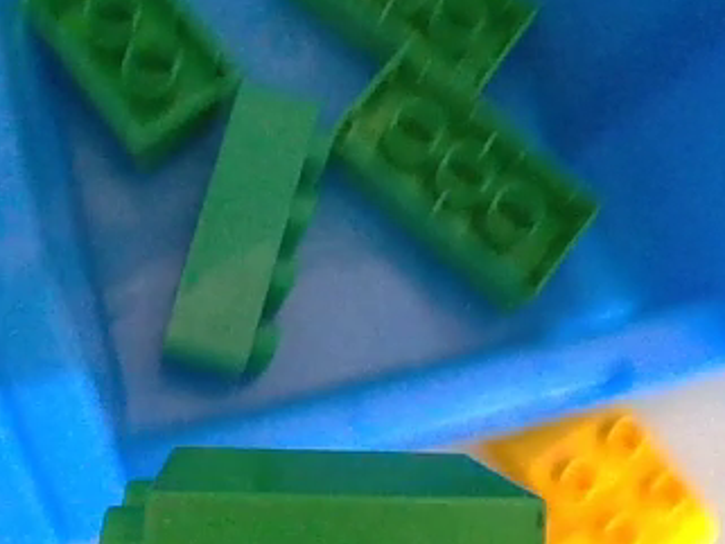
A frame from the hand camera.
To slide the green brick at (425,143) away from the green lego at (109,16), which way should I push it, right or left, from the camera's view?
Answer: right
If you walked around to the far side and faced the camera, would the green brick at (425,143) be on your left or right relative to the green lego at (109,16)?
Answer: left
